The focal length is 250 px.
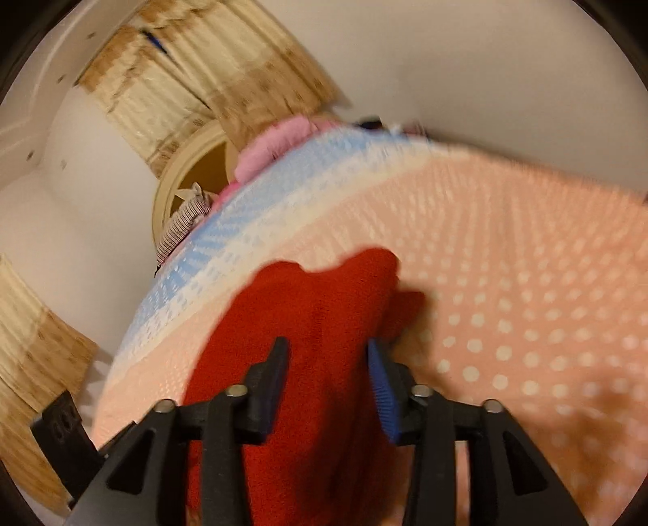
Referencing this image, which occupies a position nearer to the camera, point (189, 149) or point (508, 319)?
point (508, 319)

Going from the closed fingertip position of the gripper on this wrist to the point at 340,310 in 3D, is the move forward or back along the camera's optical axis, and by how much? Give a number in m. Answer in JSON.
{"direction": "forward", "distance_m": 0.028}

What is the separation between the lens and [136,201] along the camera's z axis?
5.401ft

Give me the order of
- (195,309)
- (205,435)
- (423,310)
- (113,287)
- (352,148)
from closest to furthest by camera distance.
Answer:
(205,435)
(423,310)
(195,309)
(352,148)
(113,287)

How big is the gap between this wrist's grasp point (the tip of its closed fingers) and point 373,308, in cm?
3.9

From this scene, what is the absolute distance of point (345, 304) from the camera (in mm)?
159

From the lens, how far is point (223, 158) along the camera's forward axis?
1592 mm

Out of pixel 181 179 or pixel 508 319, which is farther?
pixel 181 179

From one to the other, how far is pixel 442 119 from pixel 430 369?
1841mm

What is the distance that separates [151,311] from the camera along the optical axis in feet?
2.644

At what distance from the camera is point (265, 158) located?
1220 mm

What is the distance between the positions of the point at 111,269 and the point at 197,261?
6.461 feet

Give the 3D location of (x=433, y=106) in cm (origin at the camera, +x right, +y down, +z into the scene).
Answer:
(74.8, -120.2, 132.4)

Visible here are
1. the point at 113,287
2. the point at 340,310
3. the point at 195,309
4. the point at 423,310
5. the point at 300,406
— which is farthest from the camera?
the point at 113,287

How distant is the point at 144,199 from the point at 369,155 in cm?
206.4

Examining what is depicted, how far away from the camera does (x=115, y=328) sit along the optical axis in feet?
5.257

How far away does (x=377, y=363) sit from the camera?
9.6 centimetres

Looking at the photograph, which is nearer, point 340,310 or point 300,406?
point 300,406

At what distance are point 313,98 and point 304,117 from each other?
0.429 meters

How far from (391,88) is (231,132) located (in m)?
1.248

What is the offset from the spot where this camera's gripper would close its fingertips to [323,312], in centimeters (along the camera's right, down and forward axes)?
(-0.3, -1.3, 4.2)

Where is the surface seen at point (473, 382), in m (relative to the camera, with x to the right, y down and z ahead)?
(0.091, 0.065, 0.126)

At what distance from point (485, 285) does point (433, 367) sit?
76 millimetres

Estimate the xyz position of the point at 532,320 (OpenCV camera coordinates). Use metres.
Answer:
(0.140, 0.029, 0.126)

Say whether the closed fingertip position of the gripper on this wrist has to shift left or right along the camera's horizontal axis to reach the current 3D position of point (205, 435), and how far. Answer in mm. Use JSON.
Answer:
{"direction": "left", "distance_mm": 34}

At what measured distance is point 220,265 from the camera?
23.10 inches

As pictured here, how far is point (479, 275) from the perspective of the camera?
17.5 centimetres
